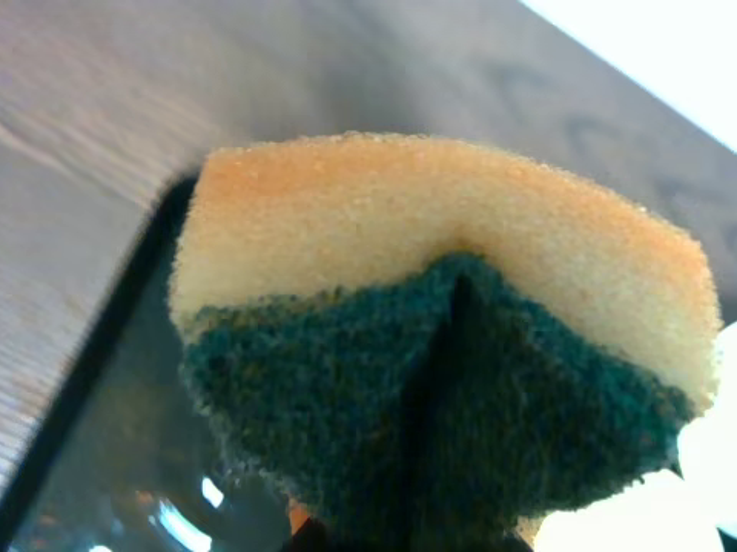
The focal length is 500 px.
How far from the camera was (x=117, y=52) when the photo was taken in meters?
0.35

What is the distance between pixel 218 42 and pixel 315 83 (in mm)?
73

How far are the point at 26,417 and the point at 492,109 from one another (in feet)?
1.28

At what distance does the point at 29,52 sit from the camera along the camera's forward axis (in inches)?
13.10

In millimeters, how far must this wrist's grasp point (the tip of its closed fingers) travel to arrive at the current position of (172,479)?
256

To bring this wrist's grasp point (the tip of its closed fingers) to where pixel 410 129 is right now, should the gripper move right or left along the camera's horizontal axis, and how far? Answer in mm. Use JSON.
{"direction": "right", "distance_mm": 27}

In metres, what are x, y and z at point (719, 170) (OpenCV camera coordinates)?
(0.359, -0.108, 0.479)

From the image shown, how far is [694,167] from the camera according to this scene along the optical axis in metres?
0.47

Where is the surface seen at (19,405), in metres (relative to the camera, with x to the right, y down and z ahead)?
(-0.195, 0.073, 0.294)

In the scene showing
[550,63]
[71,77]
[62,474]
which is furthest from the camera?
[550,63]

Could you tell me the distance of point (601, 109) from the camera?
45.2cm

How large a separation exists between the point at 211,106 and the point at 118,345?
171mm

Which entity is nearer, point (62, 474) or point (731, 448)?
point (62, 474)

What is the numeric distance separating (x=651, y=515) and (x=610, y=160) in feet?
1.00

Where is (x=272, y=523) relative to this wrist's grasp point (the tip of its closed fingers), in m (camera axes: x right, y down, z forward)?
(-0.065, 0.119, 0.216)

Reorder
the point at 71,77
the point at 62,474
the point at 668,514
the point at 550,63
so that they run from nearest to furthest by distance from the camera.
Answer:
the point at 62,474 < the point at 71,77 < the point at 668,514 < the point at 550,63

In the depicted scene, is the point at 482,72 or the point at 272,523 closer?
the point at 272,523

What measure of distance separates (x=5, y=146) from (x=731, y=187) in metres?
0.61

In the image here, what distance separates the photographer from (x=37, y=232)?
1.027 feet

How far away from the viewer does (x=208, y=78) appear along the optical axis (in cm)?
36.0

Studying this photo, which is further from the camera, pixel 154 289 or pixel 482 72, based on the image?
pixel 482 72

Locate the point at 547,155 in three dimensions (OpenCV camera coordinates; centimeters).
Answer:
(15.7, -10.6, 42.5)

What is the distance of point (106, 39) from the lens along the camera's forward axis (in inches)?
13.68

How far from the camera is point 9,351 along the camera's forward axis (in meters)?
0.30

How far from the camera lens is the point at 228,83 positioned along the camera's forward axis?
1.191ft

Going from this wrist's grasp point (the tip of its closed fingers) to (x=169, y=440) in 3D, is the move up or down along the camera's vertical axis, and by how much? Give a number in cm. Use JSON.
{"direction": "down", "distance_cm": 6.5}

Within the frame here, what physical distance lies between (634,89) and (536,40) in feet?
0.37
